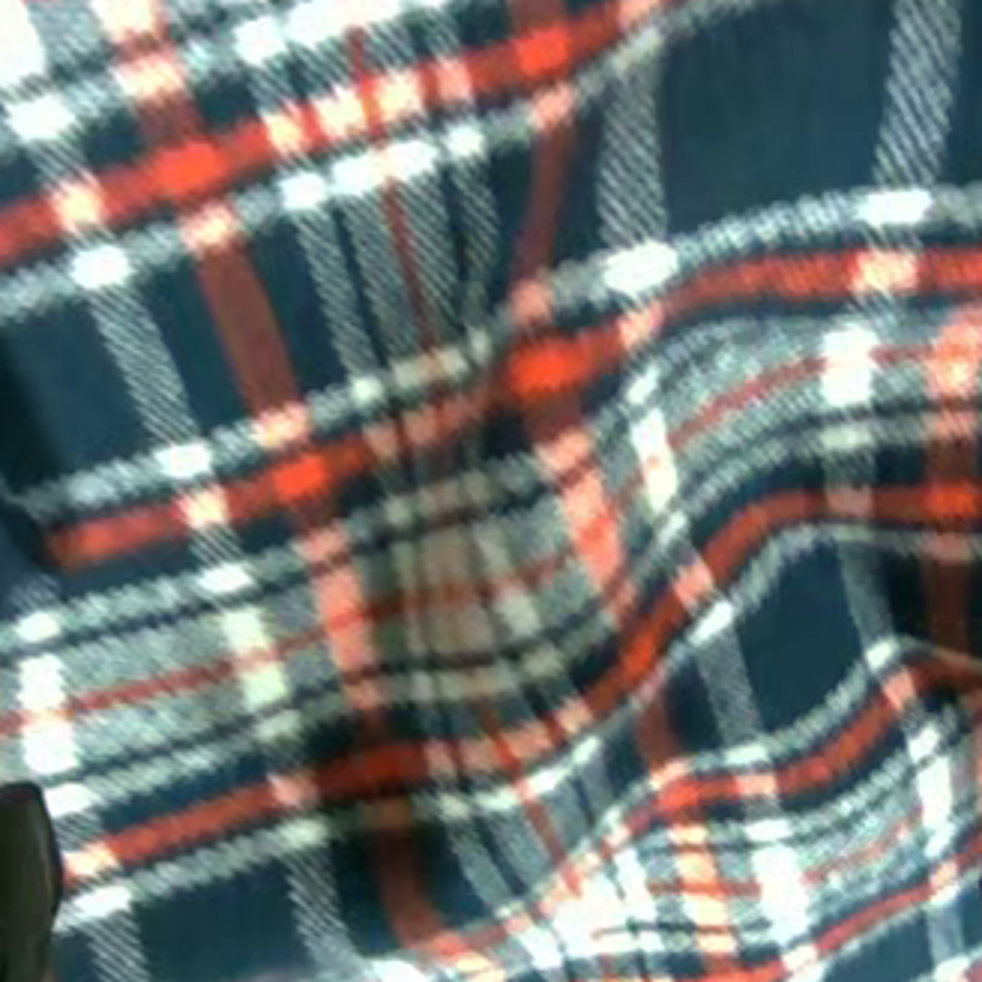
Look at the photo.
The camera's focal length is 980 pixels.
Seen from the wrist camera, the plaid garment at <723, 387> is offset from the fingertips by 2 cm to the right.
The fingertips would draw level with the plaid garment at <723, 387> after a forward move of 4 cm.
Aligning the fingers with the plaid garment at <723, 387>, as seen in the wrist camera, takes a vertical move of 3 cm up.
